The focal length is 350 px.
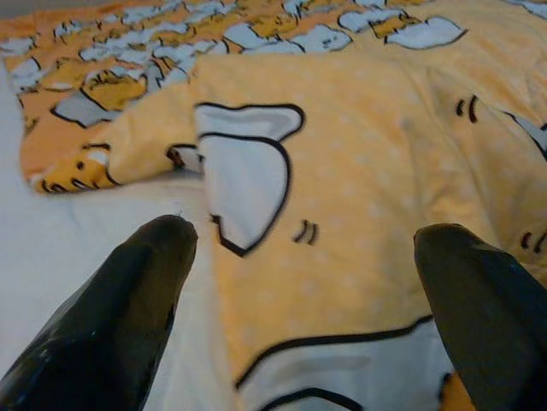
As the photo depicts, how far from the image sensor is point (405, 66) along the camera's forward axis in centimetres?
32.8

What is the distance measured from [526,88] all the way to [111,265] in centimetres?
48.2

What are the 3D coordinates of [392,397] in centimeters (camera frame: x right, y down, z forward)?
(8.0, 13.3, 24.4)

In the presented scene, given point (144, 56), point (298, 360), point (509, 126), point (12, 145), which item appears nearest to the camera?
point (298, 360)

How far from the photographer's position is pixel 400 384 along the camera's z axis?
9.73 inches

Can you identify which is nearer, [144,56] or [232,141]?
[232,141]

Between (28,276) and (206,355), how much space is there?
0.178 m

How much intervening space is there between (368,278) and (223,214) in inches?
4.80

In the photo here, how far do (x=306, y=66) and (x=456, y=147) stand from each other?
0.165m

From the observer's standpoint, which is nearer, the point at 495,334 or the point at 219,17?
the point at 495,334

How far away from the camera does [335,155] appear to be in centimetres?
29.1

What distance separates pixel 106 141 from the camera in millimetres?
384

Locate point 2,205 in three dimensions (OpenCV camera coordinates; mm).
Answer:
(-293, -1, 369)

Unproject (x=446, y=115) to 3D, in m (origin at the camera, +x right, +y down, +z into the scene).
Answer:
(0.143, -0.077, 0.296)

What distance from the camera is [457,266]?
0.262 ft

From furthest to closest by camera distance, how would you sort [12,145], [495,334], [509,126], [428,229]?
[12,145]
[509,126]
[428,229]
[495,334]

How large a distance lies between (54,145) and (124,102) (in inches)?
4.39

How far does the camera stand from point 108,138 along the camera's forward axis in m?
0.387

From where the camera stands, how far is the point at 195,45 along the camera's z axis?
655 millimetres

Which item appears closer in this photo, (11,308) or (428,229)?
(428,229)

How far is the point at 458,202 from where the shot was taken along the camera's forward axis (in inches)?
11.00

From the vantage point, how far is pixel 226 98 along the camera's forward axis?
34.8 cm

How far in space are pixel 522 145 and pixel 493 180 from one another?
4.4 centimetres
